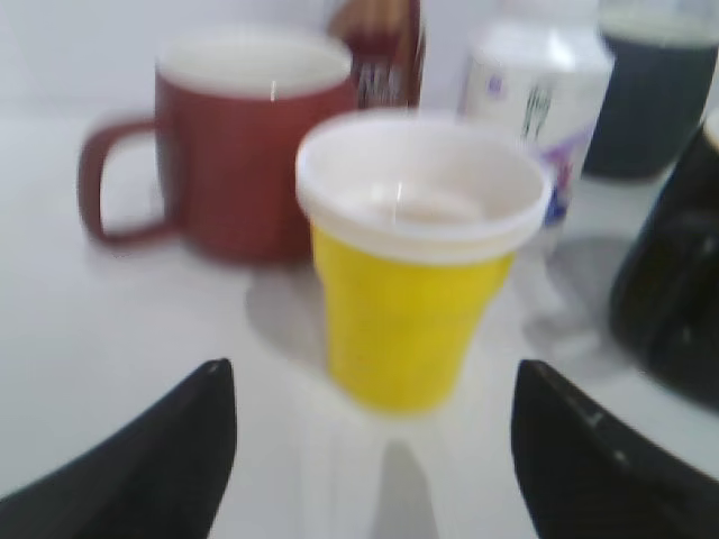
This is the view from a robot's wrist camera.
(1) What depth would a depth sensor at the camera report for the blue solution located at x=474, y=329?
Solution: can't see any blue solution
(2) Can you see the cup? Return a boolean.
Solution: true
